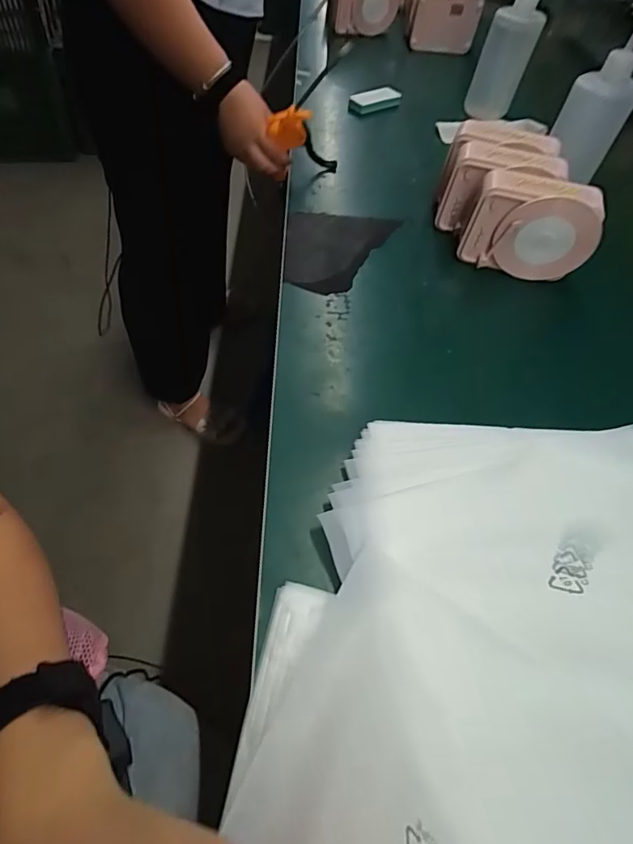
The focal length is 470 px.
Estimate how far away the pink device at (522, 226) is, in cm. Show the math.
Edges: (469, 216), (600, 242)
Physical size ≈ 15.4 cm
Apparent size = √((600 − 469)² + (242 − 216)²) = 134 px
Distance from the camera = focal length × physical size / apparent size = 470 × 15.4 / 134 = 54.0 cm
